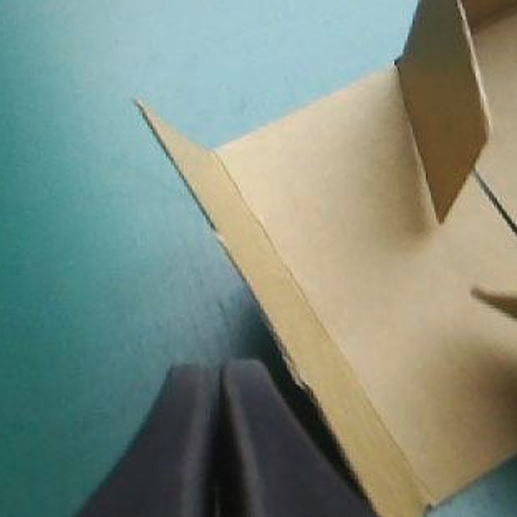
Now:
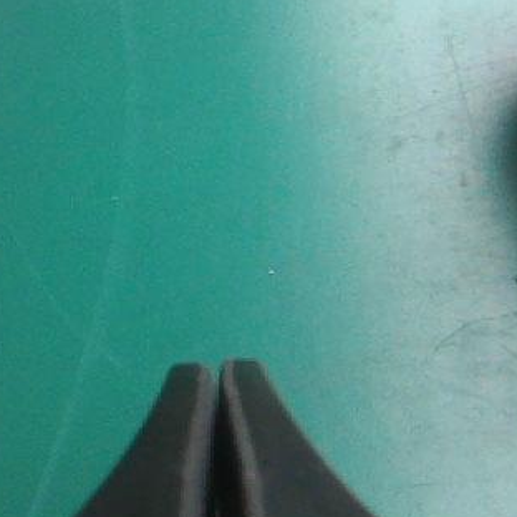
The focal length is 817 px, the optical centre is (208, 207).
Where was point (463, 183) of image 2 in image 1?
hidden
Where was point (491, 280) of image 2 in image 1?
out of view
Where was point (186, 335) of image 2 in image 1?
out of view
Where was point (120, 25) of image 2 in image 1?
out of view
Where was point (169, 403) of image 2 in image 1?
on the gripper
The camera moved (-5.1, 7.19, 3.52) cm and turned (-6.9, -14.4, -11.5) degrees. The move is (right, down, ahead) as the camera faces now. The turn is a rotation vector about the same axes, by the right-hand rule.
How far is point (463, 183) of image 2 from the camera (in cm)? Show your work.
In image 1: hidden, so can't triangulate
Depth ≈ 32.4 cm
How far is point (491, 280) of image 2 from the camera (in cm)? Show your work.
In image 1: out of view, so can't triangulate
Depth ≈ 29.9 cm
